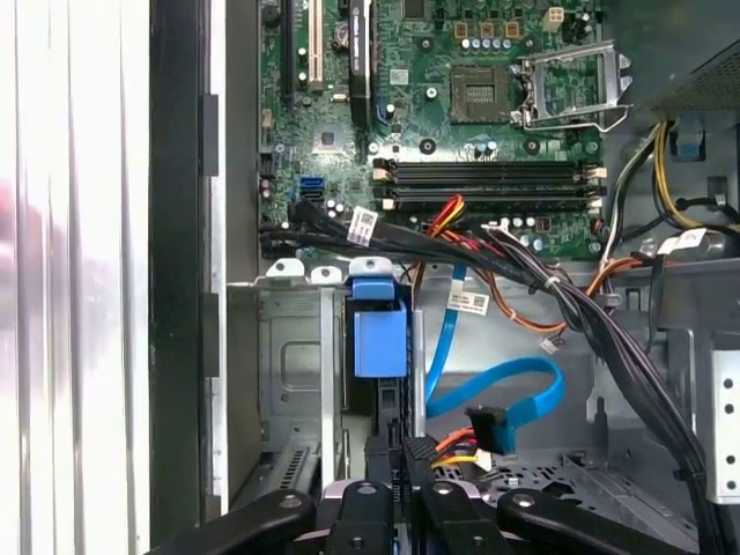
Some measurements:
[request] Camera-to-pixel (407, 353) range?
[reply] approx. 19.0 cm
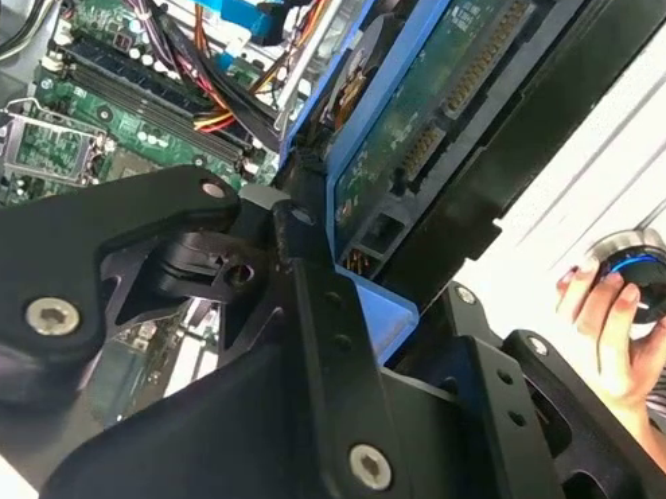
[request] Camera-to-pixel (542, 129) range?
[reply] approx. 10.1 cm
